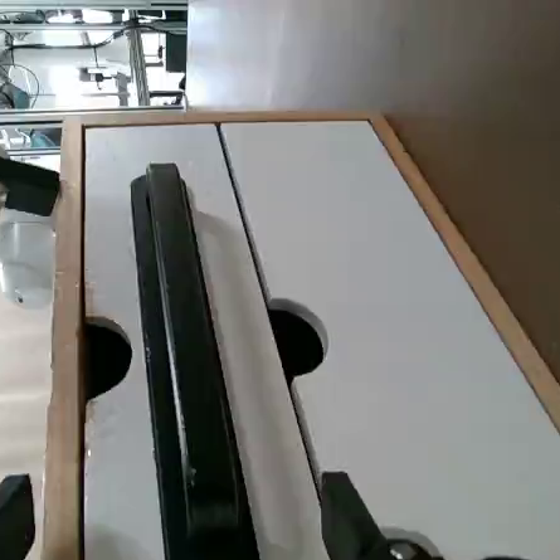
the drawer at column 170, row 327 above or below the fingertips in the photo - above
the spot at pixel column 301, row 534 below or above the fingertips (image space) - below
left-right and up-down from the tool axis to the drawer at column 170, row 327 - left: 0.4 centimetres, up: 4.5 centimetres
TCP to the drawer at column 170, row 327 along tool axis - 1.7 centimetres
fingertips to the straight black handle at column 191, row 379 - 3.1 centimetres
